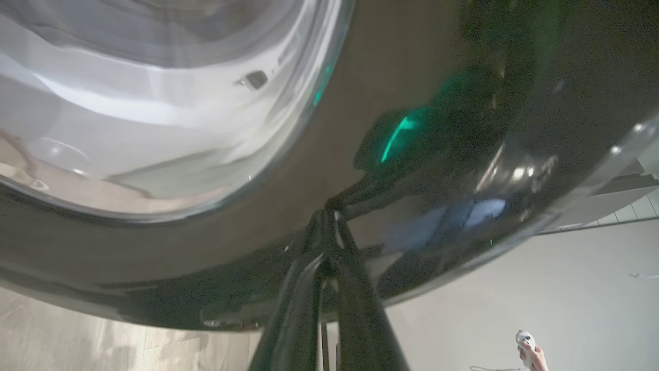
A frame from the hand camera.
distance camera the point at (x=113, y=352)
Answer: The distance from the camera to the point at (x=113, y=352) comes out to 524 millimetres.
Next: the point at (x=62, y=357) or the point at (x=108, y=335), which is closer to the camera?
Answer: Weighing the point at (x=62, y=357) against the point at (x=108, y=335) for camera distance, the nearer is the point at (x=62, y=357).
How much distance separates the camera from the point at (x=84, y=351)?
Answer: The distance from the camera to the point at (x=84, y=351) is 471 millimetres.
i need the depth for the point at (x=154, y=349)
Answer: In this image, the depth of the point at (x=154, y=349) is roughly 625 millimetres.
